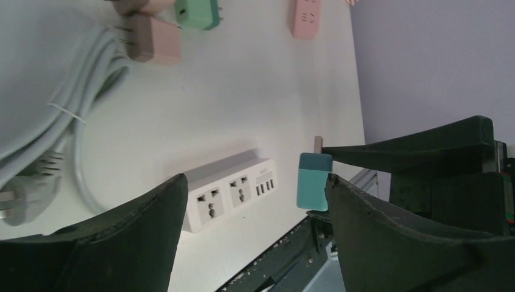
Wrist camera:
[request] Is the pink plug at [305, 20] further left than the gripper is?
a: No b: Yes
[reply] a
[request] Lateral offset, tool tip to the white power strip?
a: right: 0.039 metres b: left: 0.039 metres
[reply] b
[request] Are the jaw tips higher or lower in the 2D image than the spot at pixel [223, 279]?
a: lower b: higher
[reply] b
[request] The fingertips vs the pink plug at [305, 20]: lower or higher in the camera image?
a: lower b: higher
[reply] a
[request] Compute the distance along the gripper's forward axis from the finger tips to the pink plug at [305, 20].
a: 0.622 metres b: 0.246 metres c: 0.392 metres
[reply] c
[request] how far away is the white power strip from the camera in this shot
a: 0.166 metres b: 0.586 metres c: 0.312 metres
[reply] c
